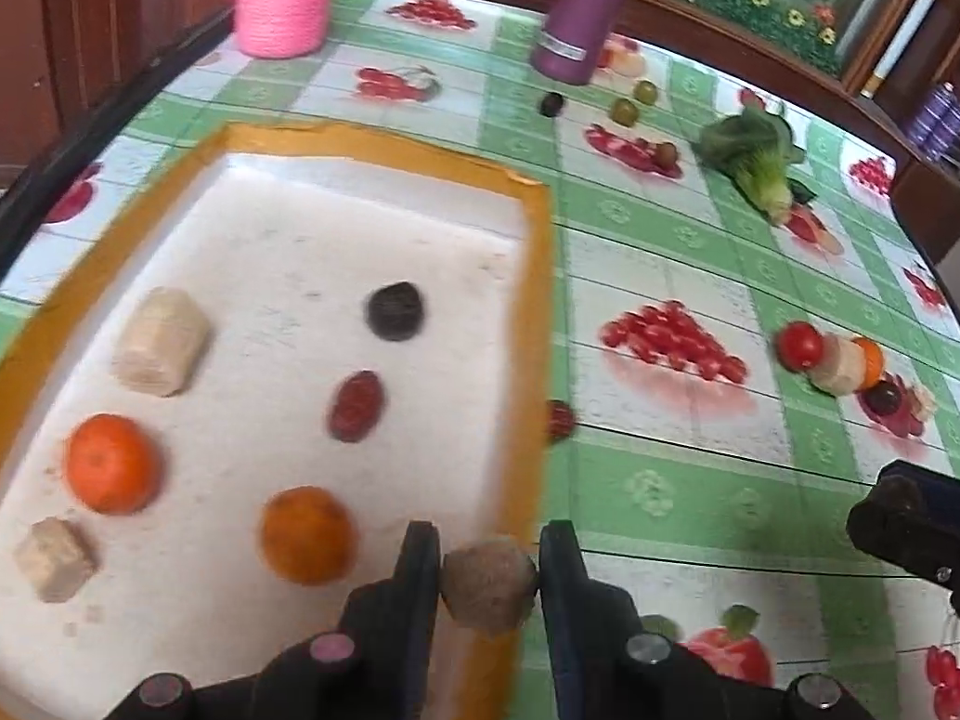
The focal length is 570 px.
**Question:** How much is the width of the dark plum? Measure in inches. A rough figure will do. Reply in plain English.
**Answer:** 1 inch, roughly.

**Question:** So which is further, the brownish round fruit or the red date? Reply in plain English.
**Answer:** The red date.

